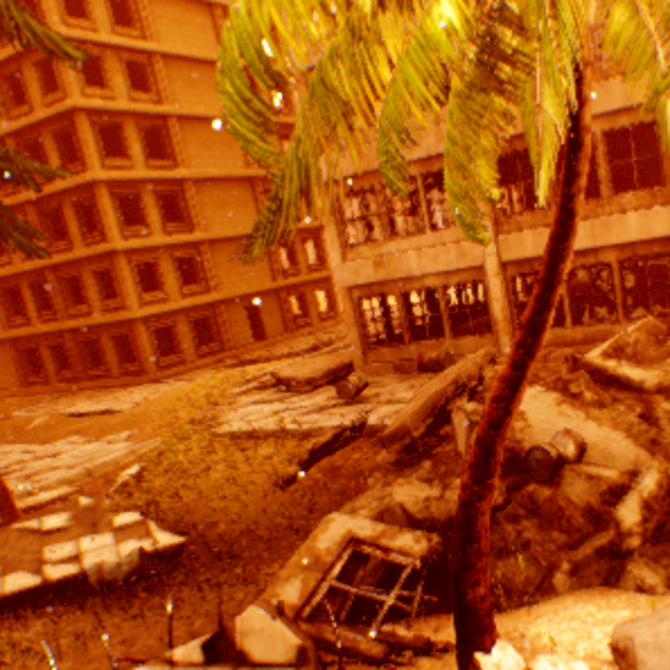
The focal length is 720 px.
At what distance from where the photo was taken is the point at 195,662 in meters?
6.17

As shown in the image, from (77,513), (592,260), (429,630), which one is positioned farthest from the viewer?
(592,260)

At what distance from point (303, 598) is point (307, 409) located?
429 inches

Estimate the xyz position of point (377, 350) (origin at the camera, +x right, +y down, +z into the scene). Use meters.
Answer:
(1.41, 0.54, 21.75)

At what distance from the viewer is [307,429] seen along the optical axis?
16.5m

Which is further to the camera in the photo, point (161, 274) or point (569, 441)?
point (161, 274)

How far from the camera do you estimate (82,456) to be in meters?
23.2

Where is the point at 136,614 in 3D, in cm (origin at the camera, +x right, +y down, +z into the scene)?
(-275, 405, 1071)

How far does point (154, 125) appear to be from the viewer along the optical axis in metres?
38.2

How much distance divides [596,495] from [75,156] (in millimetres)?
40407

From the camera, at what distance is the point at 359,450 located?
576 inches

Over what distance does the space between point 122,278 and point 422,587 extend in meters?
29.7

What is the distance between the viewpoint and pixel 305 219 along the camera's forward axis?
46388 millimetres

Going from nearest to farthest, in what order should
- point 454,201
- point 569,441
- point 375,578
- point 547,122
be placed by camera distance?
point 454,201 → point 547,122 → point 375,578 → point 569,441

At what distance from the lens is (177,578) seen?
40.0 ft

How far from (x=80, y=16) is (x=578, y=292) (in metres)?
29.1

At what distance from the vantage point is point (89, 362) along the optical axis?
128ft

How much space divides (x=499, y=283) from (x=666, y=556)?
445 inches

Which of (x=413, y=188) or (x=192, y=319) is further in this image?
(x=192, y=319)

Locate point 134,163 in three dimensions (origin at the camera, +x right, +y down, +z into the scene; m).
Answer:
(-8.94, -7.81, 36.98)

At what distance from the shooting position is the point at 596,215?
1700 centimetres

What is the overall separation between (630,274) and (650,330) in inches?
441

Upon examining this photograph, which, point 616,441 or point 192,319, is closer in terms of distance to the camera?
point 616,441
